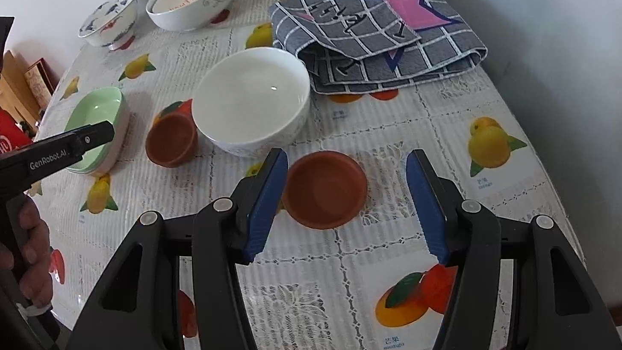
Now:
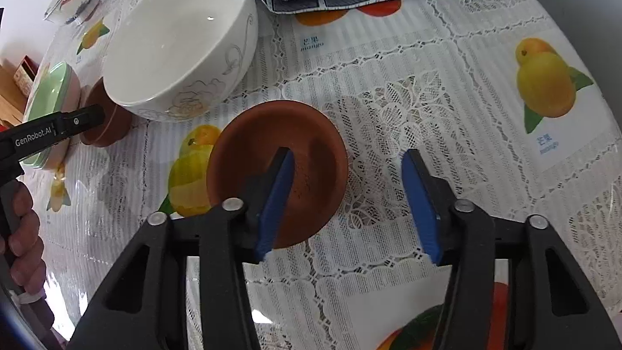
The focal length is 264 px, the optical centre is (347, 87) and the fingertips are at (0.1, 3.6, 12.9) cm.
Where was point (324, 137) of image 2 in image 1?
[353, 173]
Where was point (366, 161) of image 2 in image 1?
[373, 188]
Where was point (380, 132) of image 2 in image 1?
[382, 172]
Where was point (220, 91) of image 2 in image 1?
[287, 142]
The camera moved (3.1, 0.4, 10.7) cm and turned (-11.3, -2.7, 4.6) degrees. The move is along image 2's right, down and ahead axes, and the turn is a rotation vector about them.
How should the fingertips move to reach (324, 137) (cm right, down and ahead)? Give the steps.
Match in image 1: (353, 173)
Lens distortion: small
With the camera's turn undone = (353, 173) rotated by (11.3, 2.7, -4.6) degrees = (370, 117)
Shift in x = 370 - 324 = 46 px
Pixels from centre = 370 - 347 = 23 px
Depth = (focal length * move right - pixels from centre * move ahead) / shift = (264 * 3.1 - 23 * 10.7) / 46 = (818.4 - 246.1) / 46 = 572.3 / 46 = 12.4 cm
Right of the camera = (x - centre x) * depth / focal length = (324 - 347) * 12.4 / 264 = -1.1 cm
Down from the camera = (y - centre y) * depth / focal length = (137 - 87) * 12.4 / 264 = 2.3 cm
Offset = (right, down, depth) - fingertips = (-1.1, 2.3, 12.4) - (0.1, 3.6, 12.9) = (-1.2, -1.3, -0.5) cm
Between the fingers? maybe
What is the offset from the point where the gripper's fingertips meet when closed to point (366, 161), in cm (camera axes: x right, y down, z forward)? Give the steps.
Match in image 1: (373, 188)
Lens distortion: too large to triangulate
Estimated depth ~ 13.7 cm
Right of the camera = (x - centre x) * depth / focal length = (366 - 347) * 13.7 / 264 = 1.0 cm
Down from the camera = (y - centre y) * depth / focal length = (161 - 87) * 13.7 / 264 = 3.8 cm
Offset = (right, down, depth) - fingertips = (1.0, 3.8, 13.7) - (0.1, 3.6, 12.9) = (0.9, 0.2, 0.8) cm
Between the fingers? maybe
